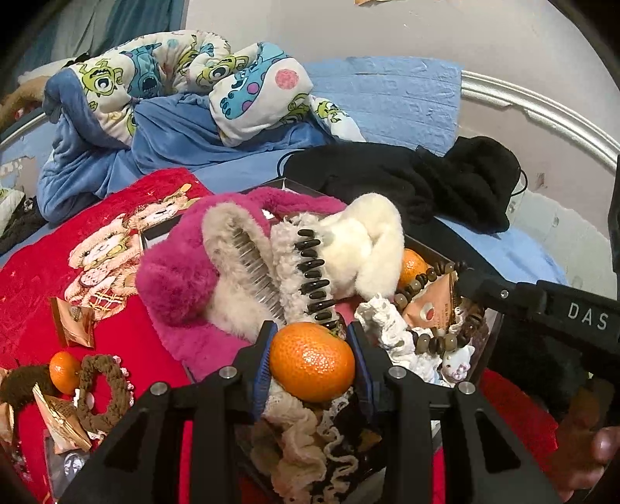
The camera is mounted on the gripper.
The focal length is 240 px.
> does the patterned blue quilt near <174, 97> exceed 1 m in distance from the camera
Reply YES or NO.
NO.
> What distance separates the patterned blue quilt near <174, 97> from the cream fluffy clip near <368, 240>?
0.873 m.
> Depth reading at the cream fluffy clip near <368, 240>?
0.176 m.
> Find the distance between the mandarin near <312, 362> and the camera.
0.086 m.
> quick check: the spot at <339, 219> or the spot at <291, 396> closer to cam?
The spot at <291, 396>.
> What's the as-the-crow-flies distance from the spot at <438, 182> to the mandarin near <312, 362>?
0.345 m.
> Of the spot at <438, 182> and the spot at <231, 327>, which lies nearer to the camera?
The spot at <231, 327>.
> What's the distance from my viewpoint to the spot at <204, 366>?
0.106 m.
